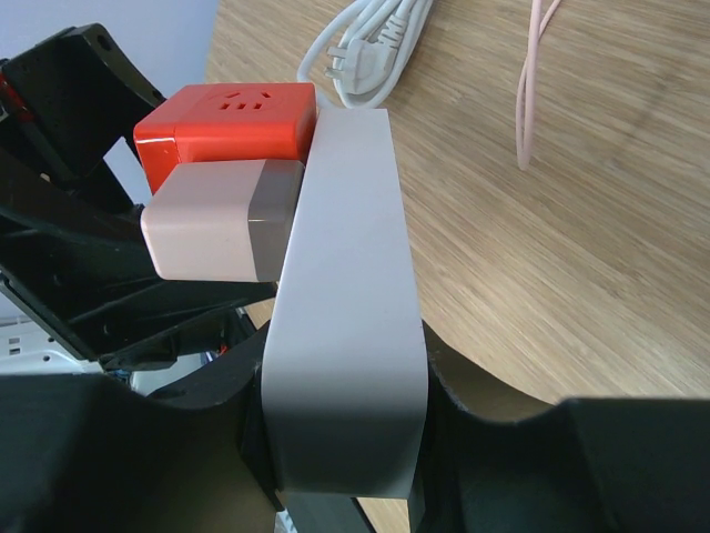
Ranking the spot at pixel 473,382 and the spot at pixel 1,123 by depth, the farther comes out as the spot at pixel 1,123.
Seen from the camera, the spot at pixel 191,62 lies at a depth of 0.62 m.
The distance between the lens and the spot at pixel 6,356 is 0.40 m.
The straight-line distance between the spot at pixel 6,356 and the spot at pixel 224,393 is 0.45 m.
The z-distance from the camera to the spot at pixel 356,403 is 0.08 m.
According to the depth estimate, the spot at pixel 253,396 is 0.08 m from the camera.
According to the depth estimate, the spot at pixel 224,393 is 0.07 m from the camera.
